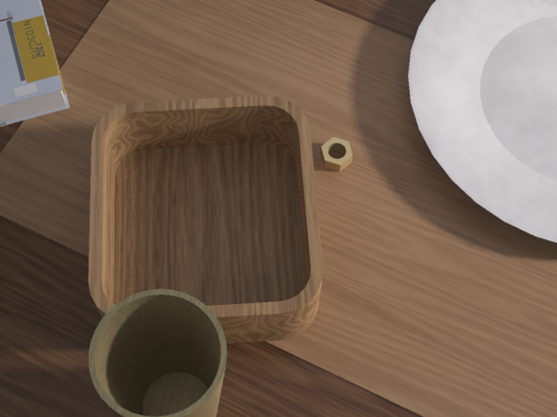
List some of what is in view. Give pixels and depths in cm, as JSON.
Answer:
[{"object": "cup", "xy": [159, 356], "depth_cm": 53.4}]

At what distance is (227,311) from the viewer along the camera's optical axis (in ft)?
1.73

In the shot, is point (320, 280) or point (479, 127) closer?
point (320, 280)

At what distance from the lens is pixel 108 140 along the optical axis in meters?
0.59

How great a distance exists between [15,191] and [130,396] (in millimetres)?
178

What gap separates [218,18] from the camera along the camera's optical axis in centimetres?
67.9

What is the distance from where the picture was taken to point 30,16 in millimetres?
648

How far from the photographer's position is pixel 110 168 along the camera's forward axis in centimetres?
59.7

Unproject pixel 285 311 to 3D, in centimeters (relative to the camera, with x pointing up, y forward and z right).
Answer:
(-5.9, 52.7, 0.4)

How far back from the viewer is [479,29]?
666 millimetres

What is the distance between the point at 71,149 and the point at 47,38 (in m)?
0.08

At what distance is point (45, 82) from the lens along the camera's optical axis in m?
0.62

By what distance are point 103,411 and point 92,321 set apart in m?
0.06

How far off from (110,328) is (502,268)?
0.27 m

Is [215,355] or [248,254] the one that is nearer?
[215,355]

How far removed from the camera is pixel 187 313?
47.9 centimetres

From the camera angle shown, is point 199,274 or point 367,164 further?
point 367,164

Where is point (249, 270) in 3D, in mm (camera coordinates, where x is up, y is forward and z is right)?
(-40, 590, -19)
